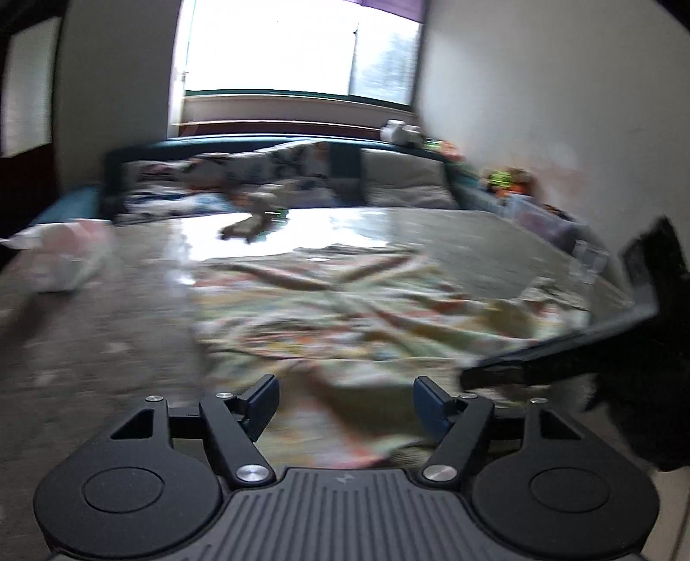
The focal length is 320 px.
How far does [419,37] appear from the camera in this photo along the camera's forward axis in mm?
2235

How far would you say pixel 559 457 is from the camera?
5.4 centimetres

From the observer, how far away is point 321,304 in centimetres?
34.8

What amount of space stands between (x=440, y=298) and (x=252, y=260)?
24.6cm

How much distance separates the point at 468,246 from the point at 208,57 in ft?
8.329

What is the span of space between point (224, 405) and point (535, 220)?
1823 mm

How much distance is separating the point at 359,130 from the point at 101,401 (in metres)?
2.386

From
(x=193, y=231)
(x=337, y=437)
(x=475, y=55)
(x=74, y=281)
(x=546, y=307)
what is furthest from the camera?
(x=475, y=55)

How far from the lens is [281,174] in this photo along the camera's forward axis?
1636mm

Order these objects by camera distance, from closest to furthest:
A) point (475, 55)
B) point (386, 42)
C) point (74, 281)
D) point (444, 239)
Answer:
1. point (74, 281)
2. point (444, 239)
3. point (475, 55)
4. point (386, 42)

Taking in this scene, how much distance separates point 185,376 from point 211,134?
198.2cm

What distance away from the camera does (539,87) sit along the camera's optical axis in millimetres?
1435

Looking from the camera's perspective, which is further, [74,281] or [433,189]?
[433,189]

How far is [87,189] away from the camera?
1139 mm

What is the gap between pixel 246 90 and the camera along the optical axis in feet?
6.731

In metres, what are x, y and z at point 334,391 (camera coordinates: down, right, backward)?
(0.064, -0.010, -0.227)

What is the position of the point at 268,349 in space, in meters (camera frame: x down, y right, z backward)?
(0.041, -0.069, -0.272)

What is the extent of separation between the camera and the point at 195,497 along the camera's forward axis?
47mm

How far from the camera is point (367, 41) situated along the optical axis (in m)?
2.137

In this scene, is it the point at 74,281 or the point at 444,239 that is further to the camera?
the point at 444,239

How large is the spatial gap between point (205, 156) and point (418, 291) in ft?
5.090

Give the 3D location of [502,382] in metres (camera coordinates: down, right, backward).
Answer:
(0.055, 0.109, -0.201)

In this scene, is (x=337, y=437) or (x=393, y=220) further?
(x=393, y=220)
